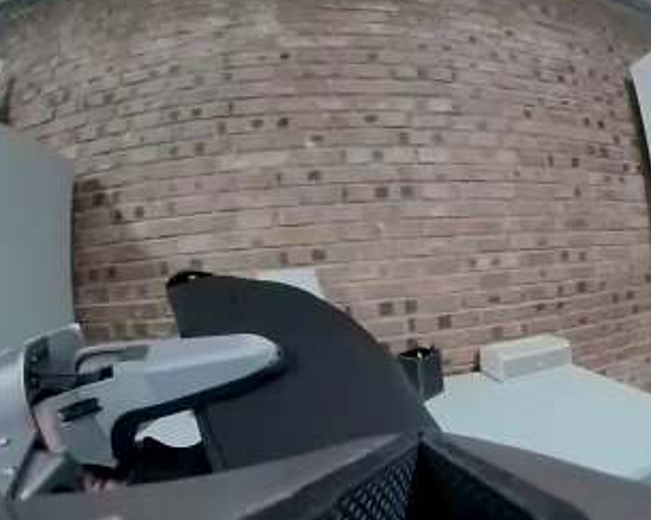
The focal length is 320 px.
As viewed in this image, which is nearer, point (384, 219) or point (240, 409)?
point (240, 409)

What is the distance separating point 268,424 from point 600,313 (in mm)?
1267

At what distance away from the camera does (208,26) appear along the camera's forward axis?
1.033 meters

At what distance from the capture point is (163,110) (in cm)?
102.2

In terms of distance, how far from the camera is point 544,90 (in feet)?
3.102

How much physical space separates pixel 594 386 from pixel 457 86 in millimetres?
1027

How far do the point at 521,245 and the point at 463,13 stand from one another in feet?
2.982

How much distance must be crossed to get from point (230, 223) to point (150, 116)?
471 mm

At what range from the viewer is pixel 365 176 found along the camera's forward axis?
3.174 feet

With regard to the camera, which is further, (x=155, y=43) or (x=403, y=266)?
(x=155, y=43)

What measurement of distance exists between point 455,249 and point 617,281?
0.694 metres

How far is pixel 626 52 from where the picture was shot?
93.0 centimetres

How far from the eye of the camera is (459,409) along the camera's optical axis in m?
0.664

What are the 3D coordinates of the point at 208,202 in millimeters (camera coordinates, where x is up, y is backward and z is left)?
(172, -993, 354)

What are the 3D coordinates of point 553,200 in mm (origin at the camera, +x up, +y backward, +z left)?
(222, -923, -771)

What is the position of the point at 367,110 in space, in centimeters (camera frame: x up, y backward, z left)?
(47.6, -97.9, -11.5)

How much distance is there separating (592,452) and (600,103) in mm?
1311

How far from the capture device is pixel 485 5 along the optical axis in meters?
0.979

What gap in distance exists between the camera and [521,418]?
0.555 m

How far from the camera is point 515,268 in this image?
921 mm

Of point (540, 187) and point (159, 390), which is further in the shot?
point (540, 187)
